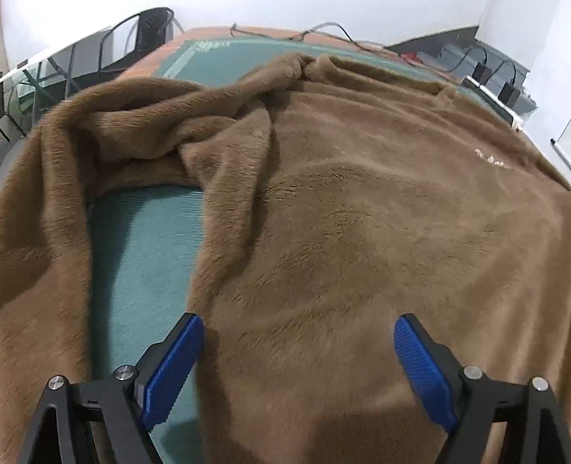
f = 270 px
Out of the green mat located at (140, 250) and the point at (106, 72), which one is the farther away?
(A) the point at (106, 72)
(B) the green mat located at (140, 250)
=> A
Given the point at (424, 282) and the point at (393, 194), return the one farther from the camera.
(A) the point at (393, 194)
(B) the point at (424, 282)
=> A
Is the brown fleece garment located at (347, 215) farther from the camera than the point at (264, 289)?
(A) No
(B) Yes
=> B
